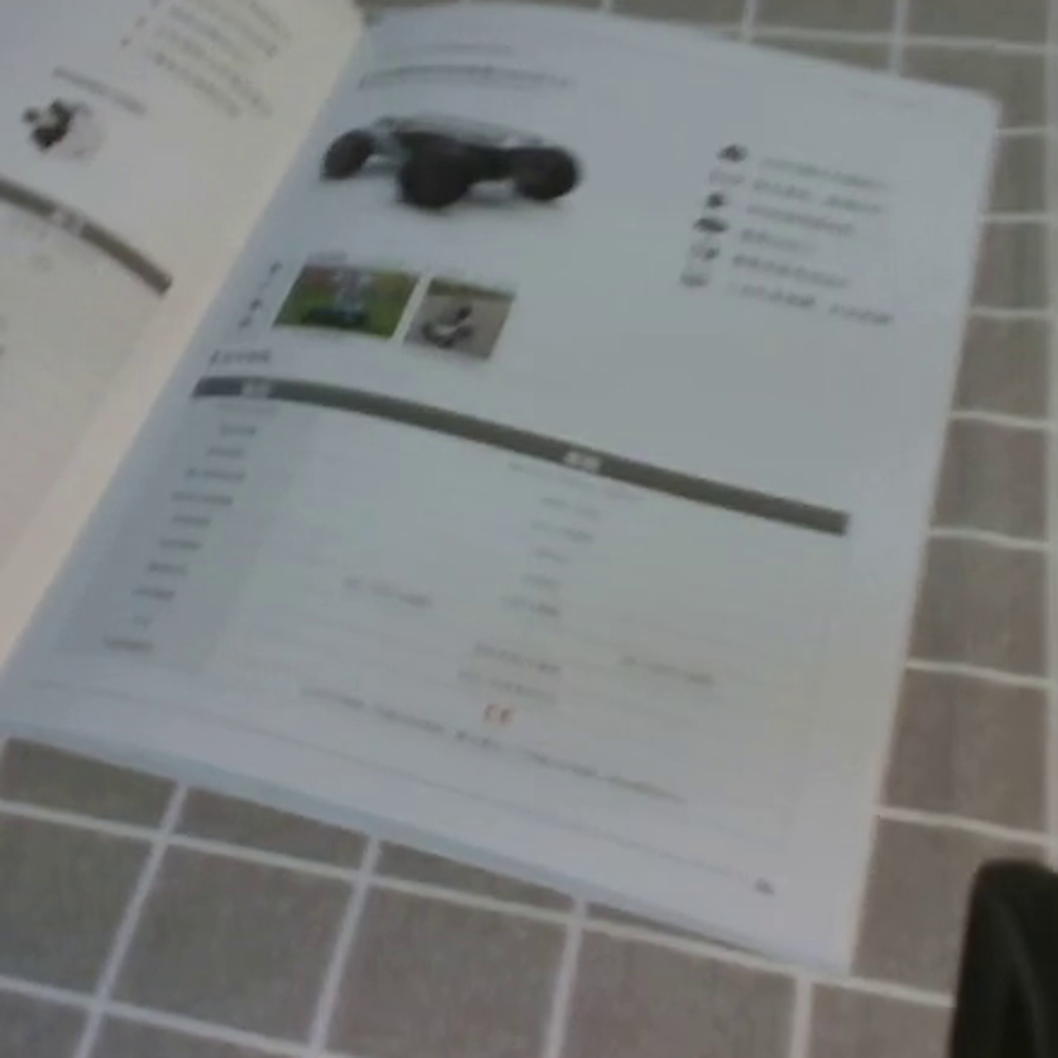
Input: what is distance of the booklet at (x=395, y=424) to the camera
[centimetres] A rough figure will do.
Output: 38 centimetres
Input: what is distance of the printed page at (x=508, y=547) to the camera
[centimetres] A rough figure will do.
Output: 36 centimetres
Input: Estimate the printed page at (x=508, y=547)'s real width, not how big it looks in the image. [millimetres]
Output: 206 millimetres
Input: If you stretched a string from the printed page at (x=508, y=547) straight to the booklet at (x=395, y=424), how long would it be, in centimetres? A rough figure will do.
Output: 5 centimetres
